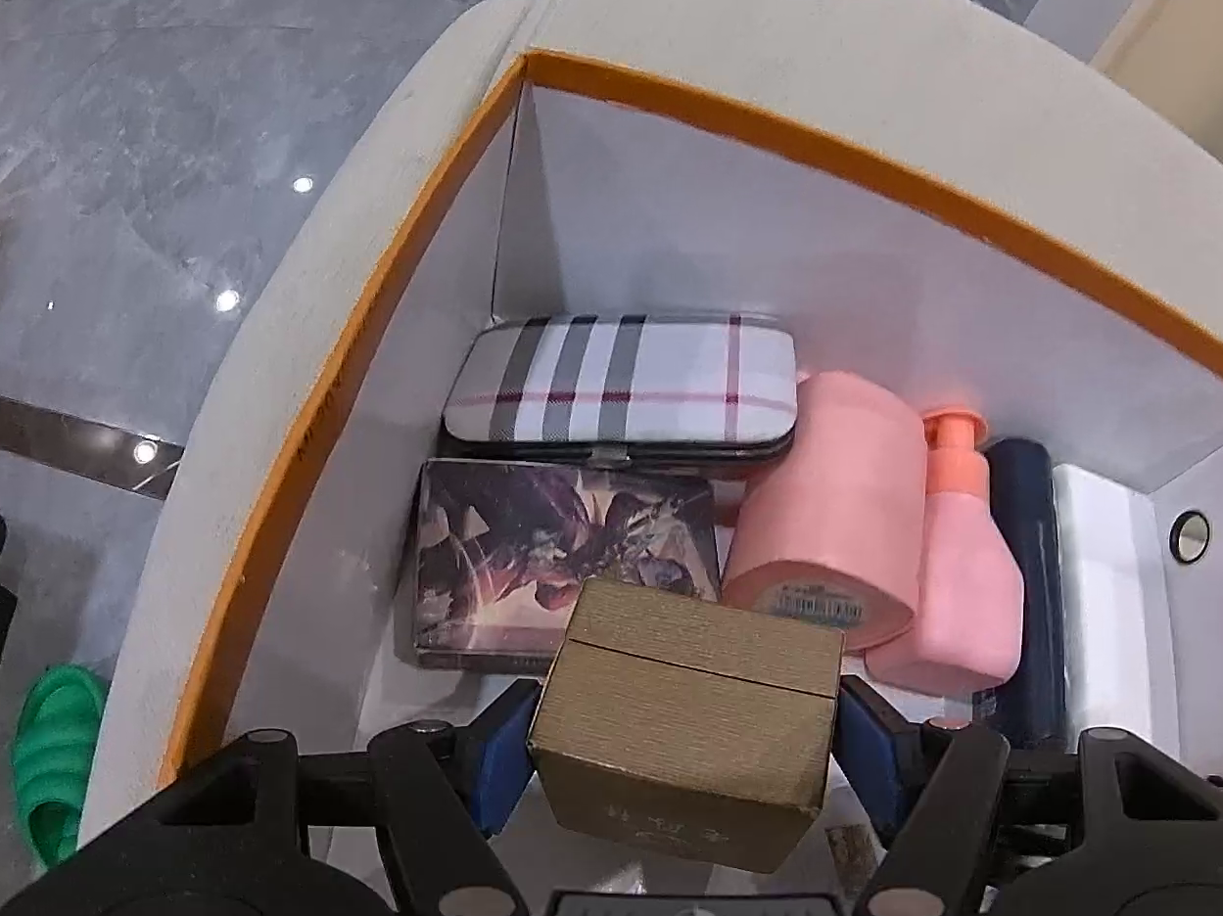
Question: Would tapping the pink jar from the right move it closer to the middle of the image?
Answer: yes

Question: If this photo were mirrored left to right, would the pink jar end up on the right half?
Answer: no

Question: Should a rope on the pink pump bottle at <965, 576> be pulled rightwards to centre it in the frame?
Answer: no

